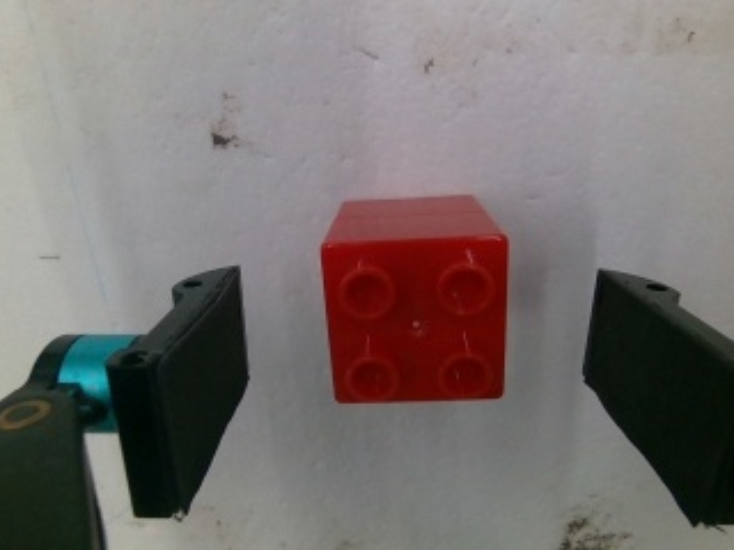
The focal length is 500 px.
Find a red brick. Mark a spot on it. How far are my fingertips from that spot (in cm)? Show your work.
Where the fingertips would meet: at (409, 308), depth ≈ 11.4 cm
Red brick: at (414, 301), depth ≈ 7.9 cm
Forward = object depth - fingertip depth = 7.9 - 11.4 = -3.5 cm
Right of the fingertips ≈ -0.2 cm
Down from the fingertips ≈ -0.3 cm
Straight-line distance = √(forward² + right² + down²) = √((-3.5)² + (-0.2)² + (-0.3)²) = 3.5 cm
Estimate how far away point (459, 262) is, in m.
0.077
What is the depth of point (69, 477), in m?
0.053
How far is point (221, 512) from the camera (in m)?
0.147
